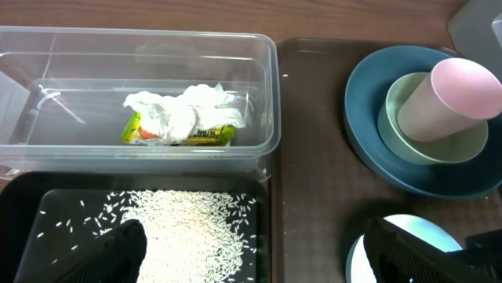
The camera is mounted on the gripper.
In the direction the gripper is pointing, how far off is the dark-blue plate near <464, 180>?
170mm
Is the pale-green bowl near <453, 149> to your left, gripper-wise?
no
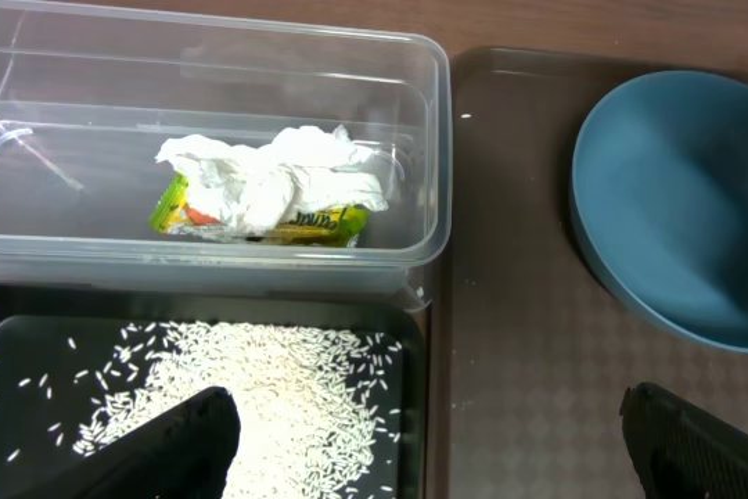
In the direction the gripper is pointing, how far off is the black tray near <31, 316>?
153mm
Is the black tray near <31, 316> to your left, gripper-wise?
yes
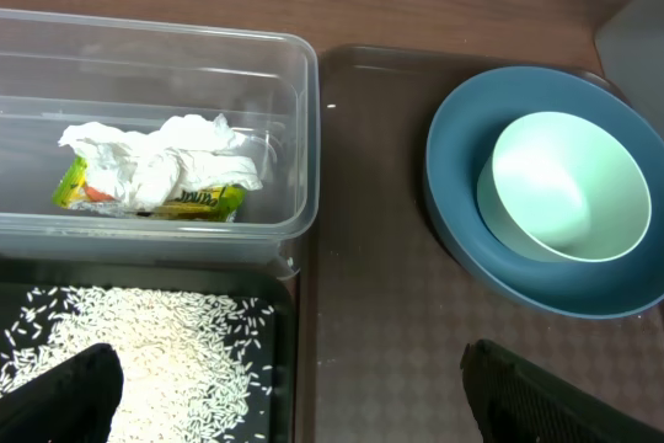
In the direction the gripper is pointing, how far off is the dark-blue plate near <608, 289>?
164mm
Is the dark-blue plate near <608, 289> to your left, gripper-wise?
no
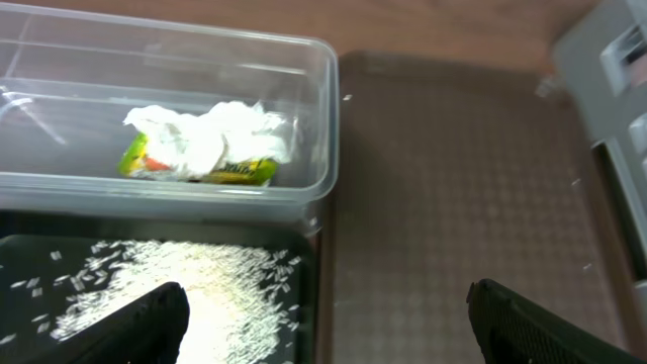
In the direction the gripper is pointing, how far off is the black tray near <36, 234>?
149mm
Is the black tray near <36, 234> to your left, gripper-wise?
yes
